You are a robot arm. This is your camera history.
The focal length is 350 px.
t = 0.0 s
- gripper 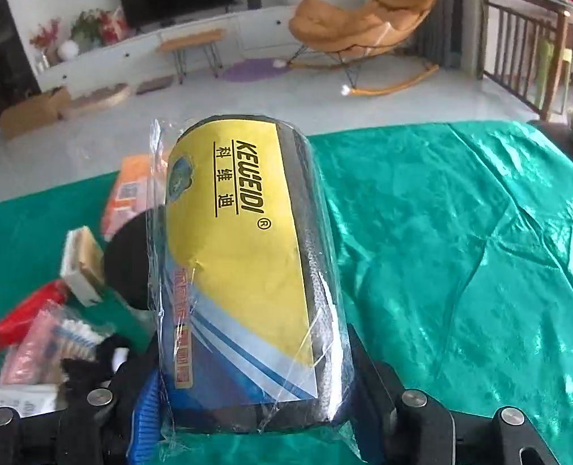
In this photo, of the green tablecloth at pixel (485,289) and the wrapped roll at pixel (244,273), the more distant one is the green tablecloth.
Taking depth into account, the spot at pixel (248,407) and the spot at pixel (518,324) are 297 millimetres apart.
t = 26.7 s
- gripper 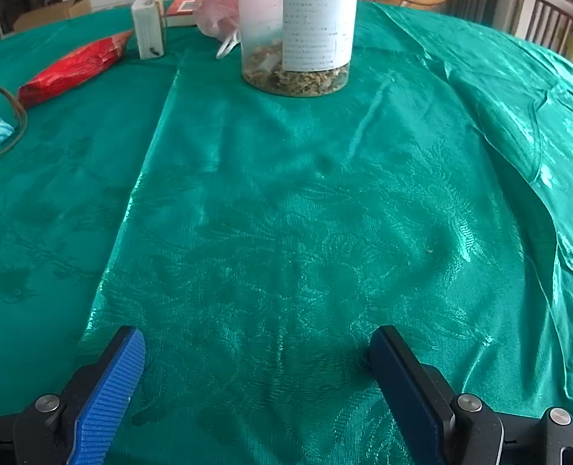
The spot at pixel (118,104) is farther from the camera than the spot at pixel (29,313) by 104 millimetres.
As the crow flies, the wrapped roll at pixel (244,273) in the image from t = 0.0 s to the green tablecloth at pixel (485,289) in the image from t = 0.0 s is 293 millimetres.
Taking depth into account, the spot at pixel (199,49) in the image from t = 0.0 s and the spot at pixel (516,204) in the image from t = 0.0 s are 2521 millimetres apart.
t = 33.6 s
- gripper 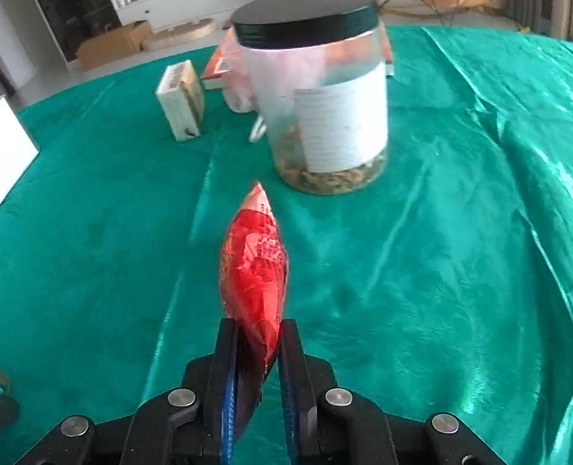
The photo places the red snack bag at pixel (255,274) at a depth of 102 millimetres.
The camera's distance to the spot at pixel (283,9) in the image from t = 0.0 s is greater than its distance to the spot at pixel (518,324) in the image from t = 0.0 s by 1948 millimetres.
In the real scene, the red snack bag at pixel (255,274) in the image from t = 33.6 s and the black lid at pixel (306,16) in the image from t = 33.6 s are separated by 124 millimetres, point to point.
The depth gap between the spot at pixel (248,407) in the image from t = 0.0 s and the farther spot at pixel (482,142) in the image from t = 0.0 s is 397 millimetres.
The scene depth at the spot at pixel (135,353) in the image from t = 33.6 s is 173 millimetres.
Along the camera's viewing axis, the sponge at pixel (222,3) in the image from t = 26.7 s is 249 millimetres out.
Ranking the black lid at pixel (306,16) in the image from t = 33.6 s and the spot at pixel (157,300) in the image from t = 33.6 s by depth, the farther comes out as the spot at pixel (157,300) in the image from t = 33.6 s.
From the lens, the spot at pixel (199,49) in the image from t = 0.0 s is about 2309 millimetres away.
